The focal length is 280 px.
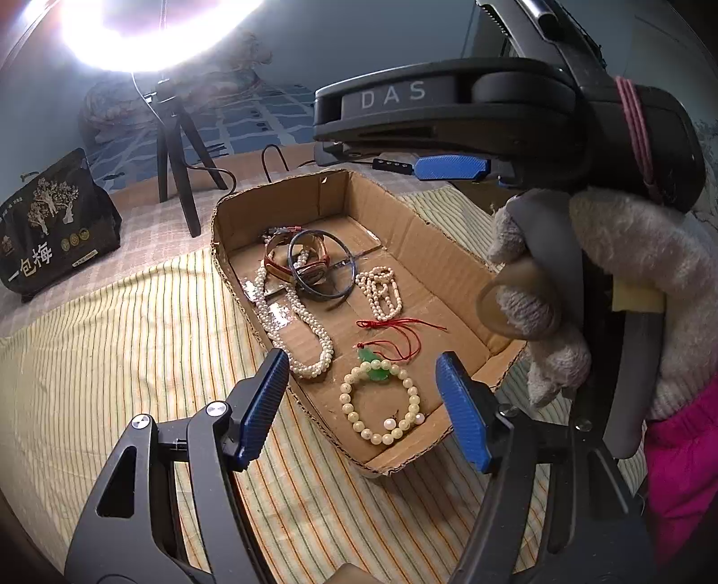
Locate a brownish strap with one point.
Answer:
[287,261]

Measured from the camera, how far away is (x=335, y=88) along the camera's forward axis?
73mm

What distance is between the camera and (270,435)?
0.545 ft

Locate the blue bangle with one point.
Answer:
[321, 267]

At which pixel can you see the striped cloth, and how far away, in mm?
(135, 360), 178 mm

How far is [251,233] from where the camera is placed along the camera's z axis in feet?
0.903

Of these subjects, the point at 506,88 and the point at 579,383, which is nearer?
the point at 506,88

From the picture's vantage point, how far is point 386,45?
3.978ft

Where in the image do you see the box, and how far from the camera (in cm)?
[453, 252], 23.5 cm

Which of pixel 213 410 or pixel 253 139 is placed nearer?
pixel 213 410

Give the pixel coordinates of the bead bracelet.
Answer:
(380, 402)

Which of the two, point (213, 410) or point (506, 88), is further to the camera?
point (213, 410)

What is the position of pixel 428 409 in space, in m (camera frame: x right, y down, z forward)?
(0.052, 0.095, 0.189)

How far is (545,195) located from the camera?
82 millimetres

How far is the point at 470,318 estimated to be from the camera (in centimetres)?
24.0

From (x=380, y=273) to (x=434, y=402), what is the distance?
135mm

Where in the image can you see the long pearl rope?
[323, 338]

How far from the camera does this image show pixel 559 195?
77mm

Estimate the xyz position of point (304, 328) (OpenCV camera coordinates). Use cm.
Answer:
(-4.6, 3.7, 22.4)

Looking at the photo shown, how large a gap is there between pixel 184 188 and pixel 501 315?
34.8 cm

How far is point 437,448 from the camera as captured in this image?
17.3 cm

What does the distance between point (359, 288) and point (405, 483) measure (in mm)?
175

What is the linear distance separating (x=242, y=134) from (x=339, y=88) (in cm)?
65.9
